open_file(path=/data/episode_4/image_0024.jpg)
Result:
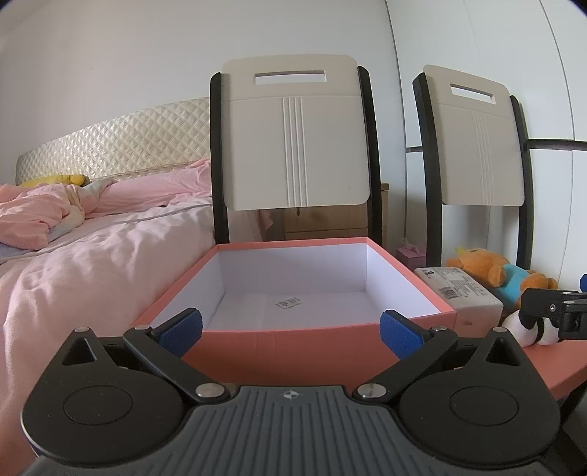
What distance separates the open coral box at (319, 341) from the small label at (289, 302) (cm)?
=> 30.7
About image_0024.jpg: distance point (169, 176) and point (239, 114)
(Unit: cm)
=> 57.4
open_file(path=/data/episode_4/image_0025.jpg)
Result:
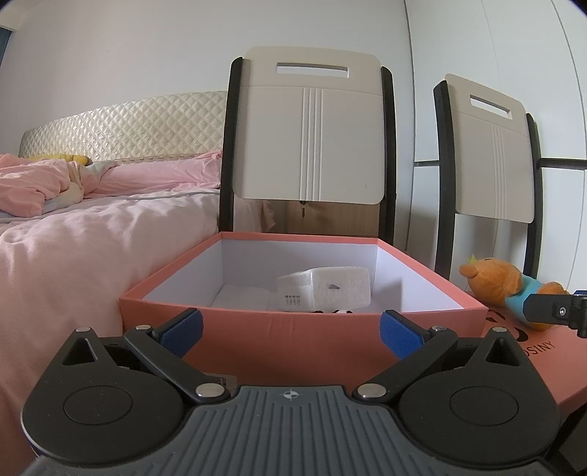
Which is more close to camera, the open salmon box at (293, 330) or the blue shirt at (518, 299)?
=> open salmon box
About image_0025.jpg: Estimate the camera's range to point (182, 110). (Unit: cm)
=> 114.5
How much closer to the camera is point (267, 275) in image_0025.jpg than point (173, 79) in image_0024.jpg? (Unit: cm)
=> 69.1
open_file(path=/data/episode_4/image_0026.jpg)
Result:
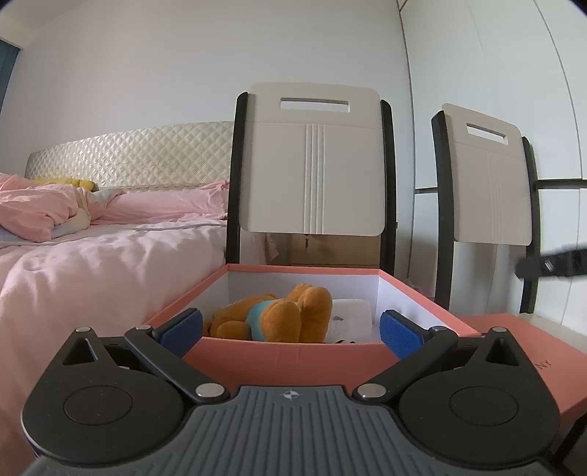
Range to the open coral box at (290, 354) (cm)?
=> 18.9
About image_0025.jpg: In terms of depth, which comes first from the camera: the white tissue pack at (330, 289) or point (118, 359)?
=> point (118, 359)
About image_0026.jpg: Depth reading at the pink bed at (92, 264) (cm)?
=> 23.0
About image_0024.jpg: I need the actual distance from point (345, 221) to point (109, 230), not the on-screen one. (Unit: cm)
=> 78.1
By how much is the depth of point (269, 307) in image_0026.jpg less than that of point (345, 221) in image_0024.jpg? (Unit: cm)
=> 73.1
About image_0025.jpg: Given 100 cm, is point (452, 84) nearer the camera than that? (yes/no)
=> yes
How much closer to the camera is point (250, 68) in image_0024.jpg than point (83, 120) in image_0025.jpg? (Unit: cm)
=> 64.8
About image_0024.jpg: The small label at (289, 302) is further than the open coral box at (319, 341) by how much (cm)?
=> 30.5
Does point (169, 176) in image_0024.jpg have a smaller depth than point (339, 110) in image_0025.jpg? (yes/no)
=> no
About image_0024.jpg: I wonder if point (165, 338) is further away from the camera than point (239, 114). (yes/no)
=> no
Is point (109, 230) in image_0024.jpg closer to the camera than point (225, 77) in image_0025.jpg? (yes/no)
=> yes
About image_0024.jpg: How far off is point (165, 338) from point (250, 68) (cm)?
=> 56.5
